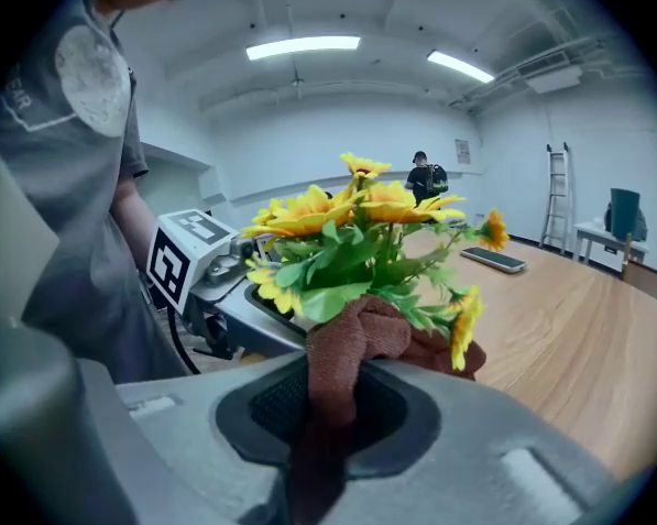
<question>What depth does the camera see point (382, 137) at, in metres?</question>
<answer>Approximately 2.599 metres.</answer>
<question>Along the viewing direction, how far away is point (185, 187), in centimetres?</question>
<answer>I'd estimate 248.8 centimetres.</answer>
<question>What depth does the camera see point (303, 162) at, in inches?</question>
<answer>Somewhere near 104.7 inches.</answer>
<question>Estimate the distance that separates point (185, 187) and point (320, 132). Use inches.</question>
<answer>107.5 inches</answer>
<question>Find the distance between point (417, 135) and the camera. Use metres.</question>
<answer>2.609 metres, roughly.</answer>
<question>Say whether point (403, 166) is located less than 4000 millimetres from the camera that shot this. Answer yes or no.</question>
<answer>Yes</answer>
